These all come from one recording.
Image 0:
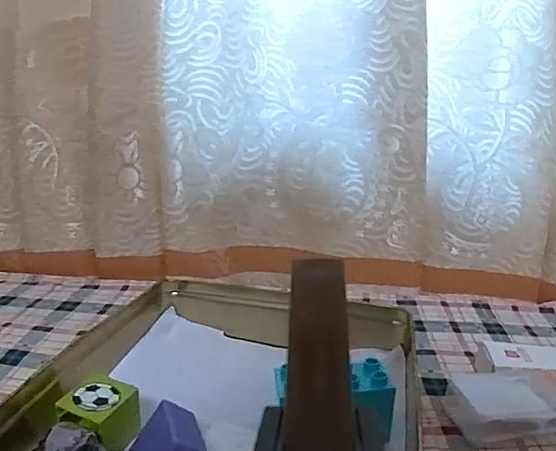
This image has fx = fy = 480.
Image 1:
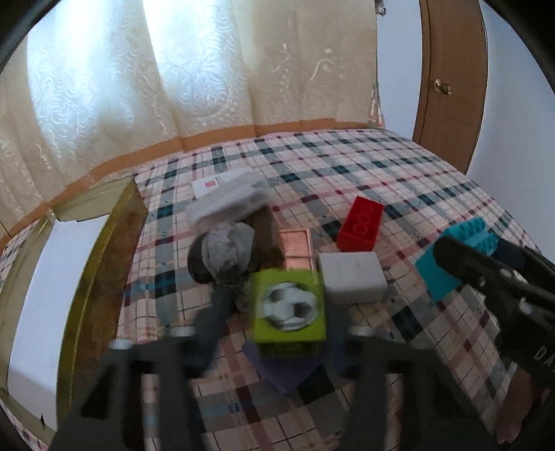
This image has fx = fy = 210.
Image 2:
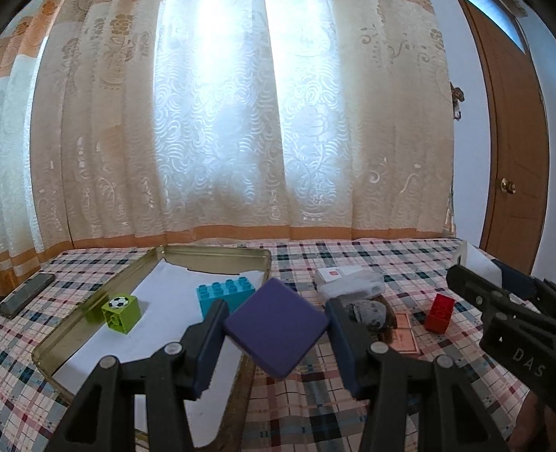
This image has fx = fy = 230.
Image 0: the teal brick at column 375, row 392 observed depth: 9.3in
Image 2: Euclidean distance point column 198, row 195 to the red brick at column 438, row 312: 19.4in
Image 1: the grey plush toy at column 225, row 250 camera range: 4.9in
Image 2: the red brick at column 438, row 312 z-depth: 8.7in
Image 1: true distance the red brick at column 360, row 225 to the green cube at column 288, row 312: 4.7in
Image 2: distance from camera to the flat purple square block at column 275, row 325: 3.9in
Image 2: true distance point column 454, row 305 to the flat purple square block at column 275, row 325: 12.8in
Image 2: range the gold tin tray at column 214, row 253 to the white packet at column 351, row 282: 8.3in
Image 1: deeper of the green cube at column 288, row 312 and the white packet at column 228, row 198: the white packet
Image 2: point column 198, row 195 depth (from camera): 19.2in
